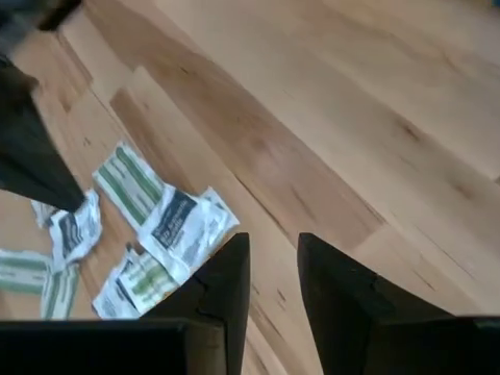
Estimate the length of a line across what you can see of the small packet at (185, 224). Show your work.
Physical size ≈ 5.0 cm
Edges: (162, 264), (201, 198)
Apparent size = √((201 - 162)² + (264 - 198)²) = 77 px
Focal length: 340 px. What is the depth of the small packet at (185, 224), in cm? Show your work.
Distance from the camera = focal length × physical size / apparent size = 340 × 5.0 / 77 = 22.1 cm
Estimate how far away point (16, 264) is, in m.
0.297
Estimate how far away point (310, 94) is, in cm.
20.2
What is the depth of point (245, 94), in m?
0.226
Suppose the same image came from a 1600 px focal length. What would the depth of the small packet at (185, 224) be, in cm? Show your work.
Distance from the camera = focal length × physical size / apparent size = 1600 × 5.0 / 77 = 103.9 cm
